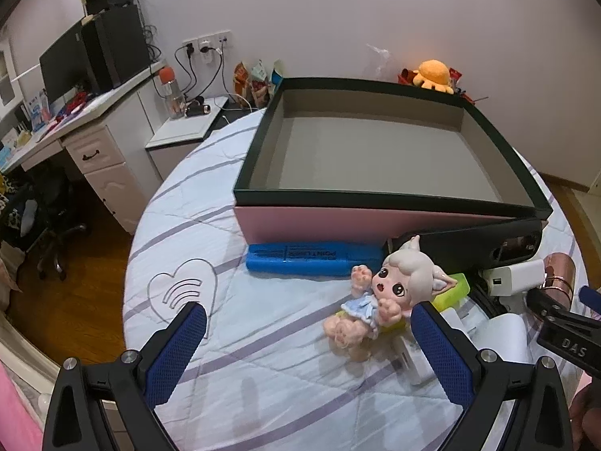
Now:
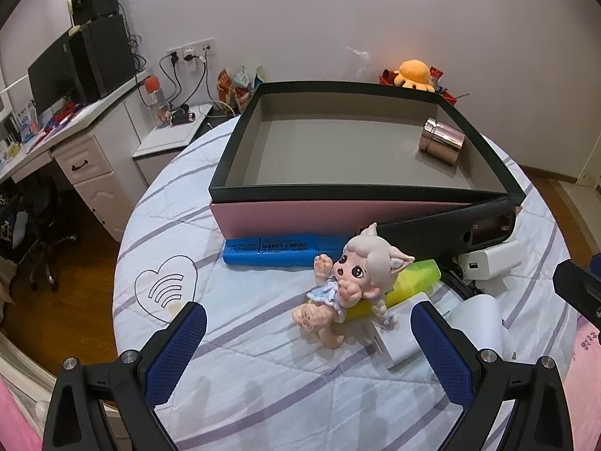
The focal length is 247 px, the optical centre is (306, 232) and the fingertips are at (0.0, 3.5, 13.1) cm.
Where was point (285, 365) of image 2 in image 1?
[310, 380]
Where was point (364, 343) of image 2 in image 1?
[391, 359]
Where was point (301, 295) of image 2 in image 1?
[330, 307]
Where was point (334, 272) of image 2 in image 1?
[372, 285]
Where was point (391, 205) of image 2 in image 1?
[424, 216]
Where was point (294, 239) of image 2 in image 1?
[323, 248]
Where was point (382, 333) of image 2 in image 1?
[412, 351]
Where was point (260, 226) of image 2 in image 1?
[286, 232]
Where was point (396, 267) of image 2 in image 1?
[439, 288]
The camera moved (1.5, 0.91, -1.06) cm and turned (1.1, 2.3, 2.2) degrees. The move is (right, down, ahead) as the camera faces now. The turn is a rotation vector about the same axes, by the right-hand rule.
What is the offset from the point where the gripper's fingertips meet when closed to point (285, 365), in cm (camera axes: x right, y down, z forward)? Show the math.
Match in image 1: (310, 380)
Lens distortion: too large to triangulate
Estimated depth ≈ 14.5 cm
Right of the camera ≈ -1.4 cm
Down from the camera ≈ 8.7 cm
Offset = (right, down, depth) − fingertips = (-1.4, 8.7, 14.5) − (0.0, 3.5, 13.1) = (-1.4, 5.2, 1.4) cm
Between the fingers? no
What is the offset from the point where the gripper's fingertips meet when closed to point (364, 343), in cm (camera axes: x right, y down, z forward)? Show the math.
Match in image 1: (391, 359)
Lens distortion: too large to triangulate
Estimated depth ≈ 15.4 cm
Right of the camera ≈ 4.0 cm
Down from the camera ≈ 7.6 cm
Offset = (right, down, depth) − fingertips = (4.0, 7.6, 15.4) − (0.0, 3.5, 13.1) = (4.0, 4.1, 2.3) cm
Between the fingers? no
